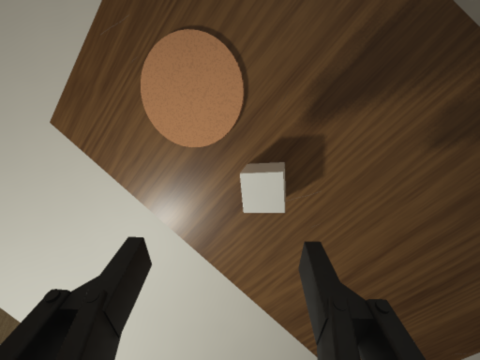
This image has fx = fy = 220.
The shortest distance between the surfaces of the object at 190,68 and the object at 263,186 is 1 inch.
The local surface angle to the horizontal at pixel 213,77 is 0 degrees.
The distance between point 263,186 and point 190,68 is 4 inches.
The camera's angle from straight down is 21 degrees.
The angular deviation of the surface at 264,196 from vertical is 90 degrees.
